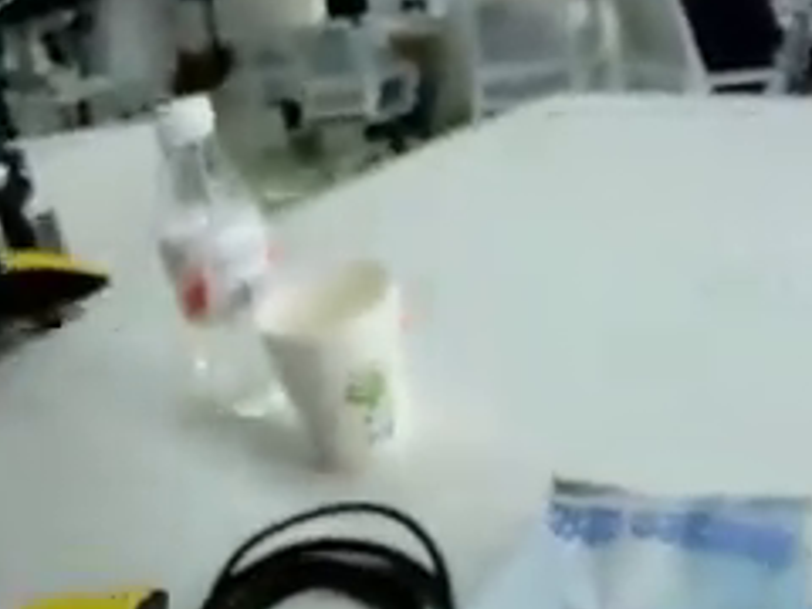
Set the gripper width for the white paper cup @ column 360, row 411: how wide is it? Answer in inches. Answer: roughly 2.1 in
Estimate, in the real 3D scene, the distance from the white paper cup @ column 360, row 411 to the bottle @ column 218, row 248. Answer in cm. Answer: Somewhere around 11.4 cm.
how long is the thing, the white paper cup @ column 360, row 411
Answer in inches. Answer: Roughly 3.9 in.
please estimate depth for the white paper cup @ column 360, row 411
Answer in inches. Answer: Close to 12.4 in.
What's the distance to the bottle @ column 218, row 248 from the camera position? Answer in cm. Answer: That's 34.8 cm.
